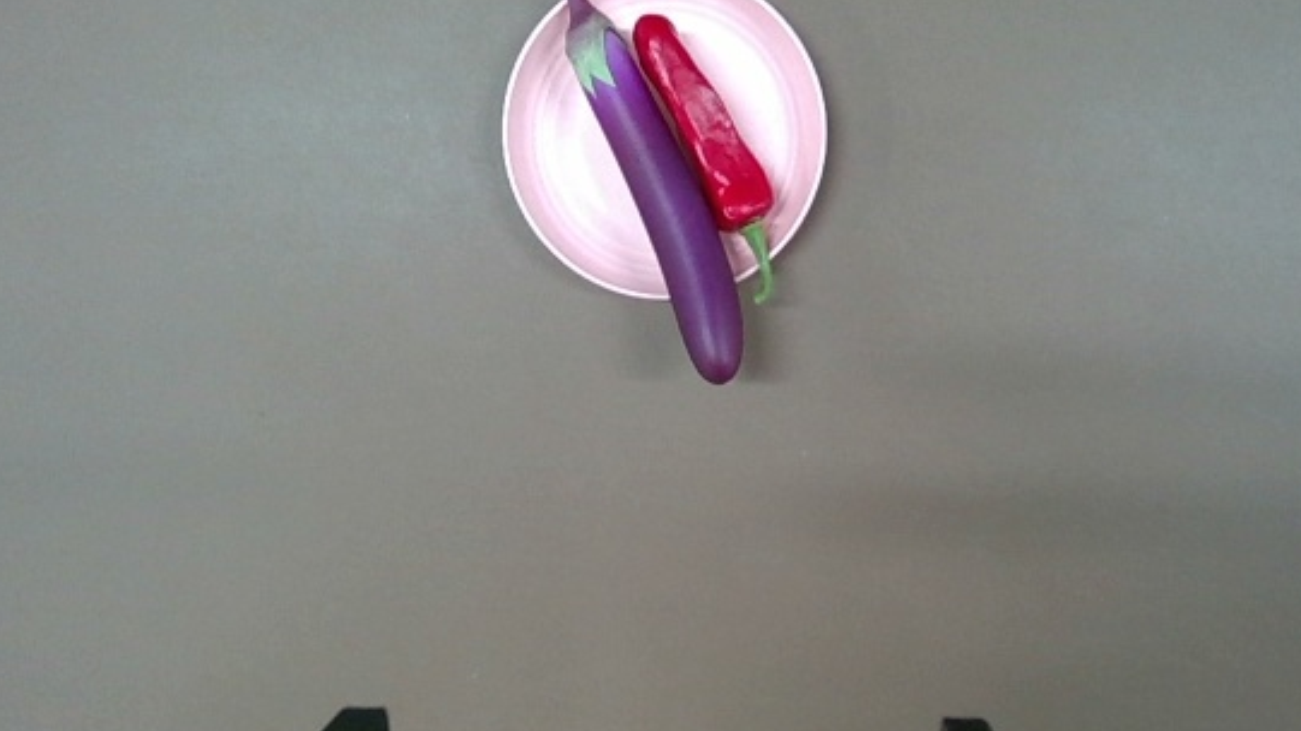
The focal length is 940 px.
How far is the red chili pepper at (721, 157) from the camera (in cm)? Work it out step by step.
True size ≈ 15.4 cm
Edge pixels: (652, 15), (768, 255)
Size in the image = √((768 - 652)² + (255 - 15)²) = 267 px
Distance from the camera = focal length · true size / size in the image = 940 · 15.4 / 267 = 54.2 cm
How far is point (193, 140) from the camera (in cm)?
59.9
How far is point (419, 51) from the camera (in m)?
0.587
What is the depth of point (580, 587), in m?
0.652
